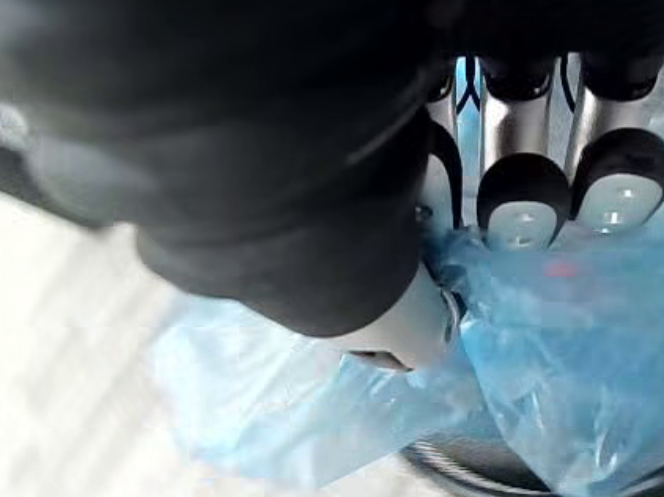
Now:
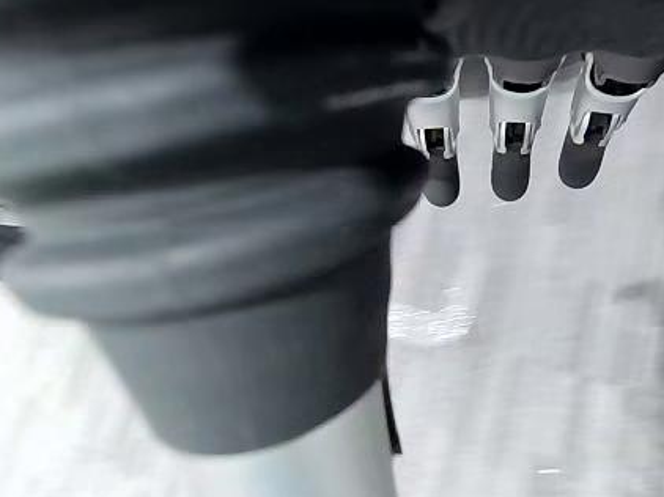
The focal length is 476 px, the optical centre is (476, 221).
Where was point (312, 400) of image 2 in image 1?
on the gripper
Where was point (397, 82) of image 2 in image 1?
on the gripper
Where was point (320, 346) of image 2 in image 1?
on the gripper
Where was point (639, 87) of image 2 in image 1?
on the gripper
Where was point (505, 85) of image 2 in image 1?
on the gripper
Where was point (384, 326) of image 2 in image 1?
on the gripper
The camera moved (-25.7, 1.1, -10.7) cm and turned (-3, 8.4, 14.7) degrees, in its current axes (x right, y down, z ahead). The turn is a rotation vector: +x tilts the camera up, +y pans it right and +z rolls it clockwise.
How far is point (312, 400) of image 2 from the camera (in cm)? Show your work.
Match in image 1: it moves with the camera, so can't triangulate
Estimated depth ≈ 6.2 cm
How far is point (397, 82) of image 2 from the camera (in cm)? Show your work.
Match in image 1: it moves with the camera, so can't triangulate
Estimated depth ≈ 5.7 cm
